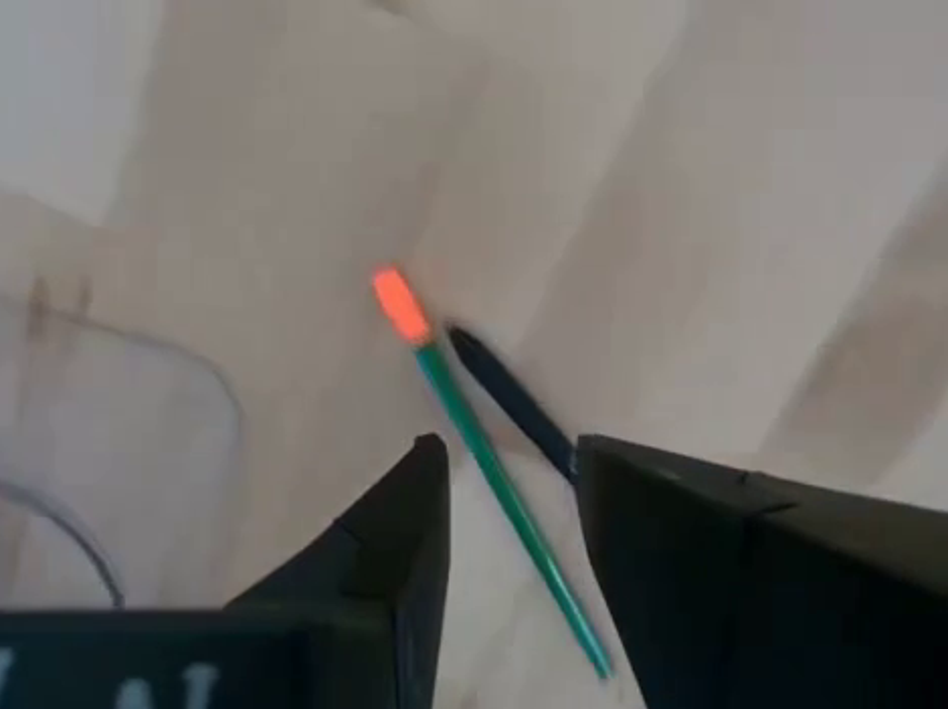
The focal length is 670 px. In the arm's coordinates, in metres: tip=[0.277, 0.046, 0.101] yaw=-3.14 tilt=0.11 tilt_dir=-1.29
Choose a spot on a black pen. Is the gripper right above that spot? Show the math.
Black pen: at (508, 404)
Going straight down, the gripper lands at: (491, 328)
Offset right in the picture ≈ 0.006 m
Offset up in the picture ≈ -0.025 m
Picture right, in the arm's axes = (cos(yaw), sin(yaw)) = (cos(-3.14), sin(-3.14)) = (-1.000, -0.002)
Picture up, in the arm's axes = (-sin(yaw), cos(yaw)) = (0.002, -1.000)
Move = offset right * picture right + offset up * picture up = 0.006 * (-1.000, -0.002) + (-0.025) * (0.002, -1.000) = (-0.006, 0.025) m
Goal = tip + move = (0.277, 0.046) + (-0.006, 0.025) = (0.271, 0.071) m
Distance to move = sqrt((-0.006)^2 + 0.025^2) = 0.026 m
Lined up (within 0.02 m)? 0.026 >= 0.02, so no
